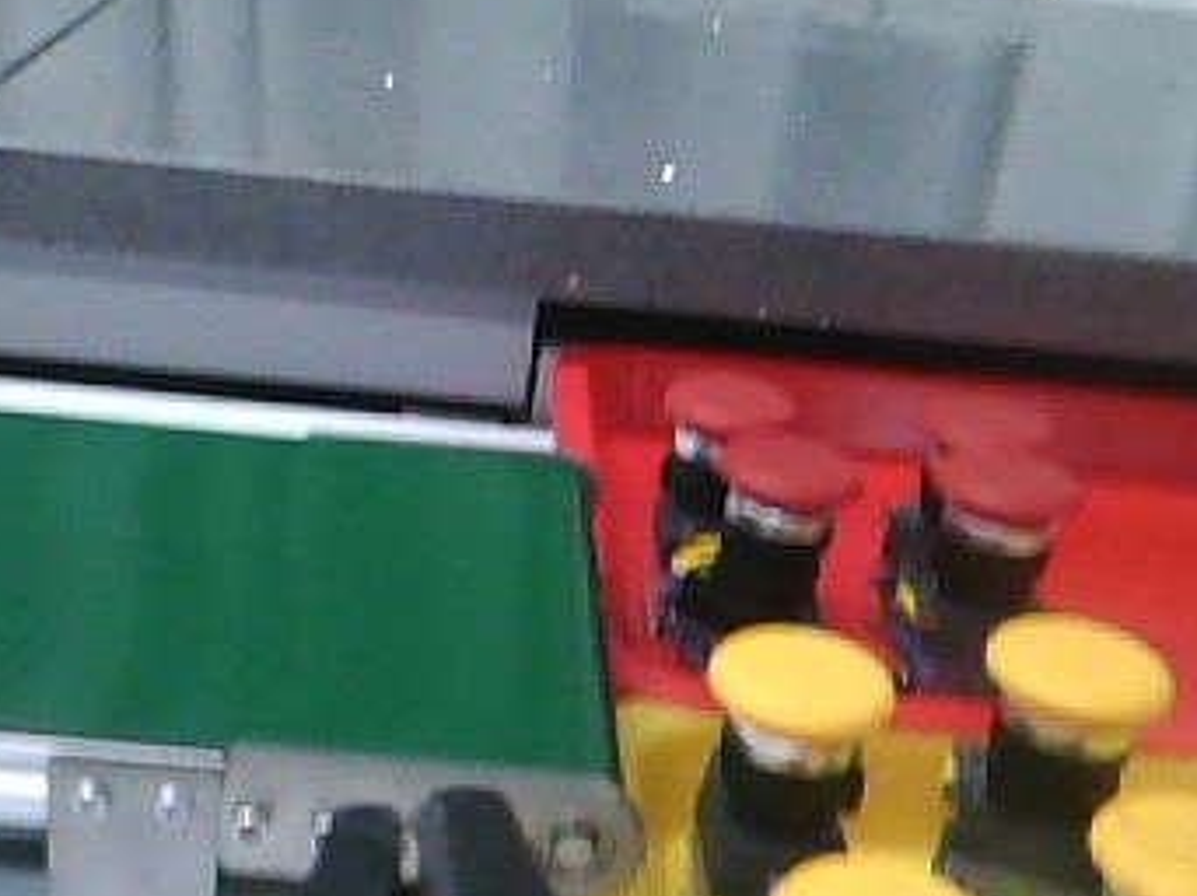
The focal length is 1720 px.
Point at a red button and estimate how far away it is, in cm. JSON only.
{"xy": [789, 470], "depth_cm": 44.9}
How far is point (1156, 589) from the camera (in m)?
0.564
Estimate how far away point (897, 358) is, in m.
0.639
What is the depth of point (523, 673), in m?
0.363
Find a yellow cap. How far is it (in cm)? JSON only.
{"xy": [813, 687], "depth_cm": 35.4}
